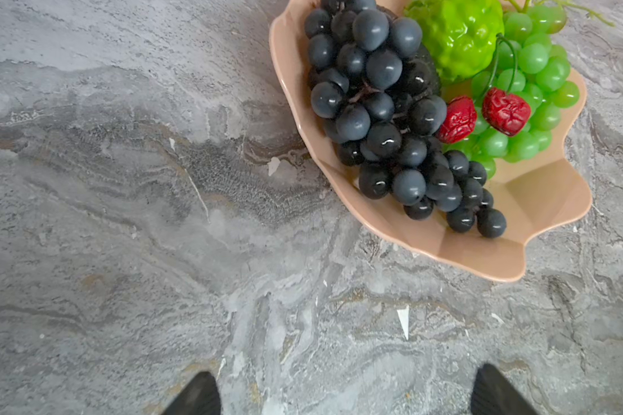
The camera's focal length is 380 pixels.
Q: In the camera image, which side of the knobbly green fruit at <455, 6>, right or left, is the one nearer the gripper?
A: left
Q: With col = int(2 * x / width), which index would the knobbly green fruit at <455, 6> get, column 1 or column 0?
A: column 1
